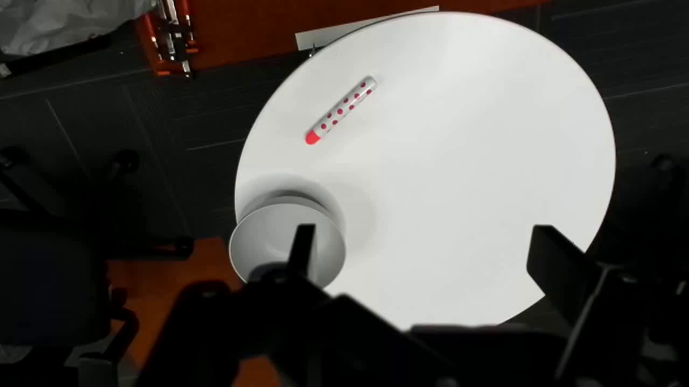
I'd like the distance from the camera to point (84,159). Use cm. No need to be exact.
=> 131 cm, roughly.
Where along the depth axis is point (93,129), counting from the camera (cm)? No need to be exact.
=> Close to 127 cm.
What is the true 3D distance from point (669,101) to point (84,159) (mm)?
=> I get 1943 mm.
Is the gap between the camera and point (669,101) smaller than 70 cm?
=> no
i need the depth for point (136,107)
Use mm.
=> It's roughly 1242 mm from the lens.
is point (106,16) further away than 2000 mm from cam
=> no
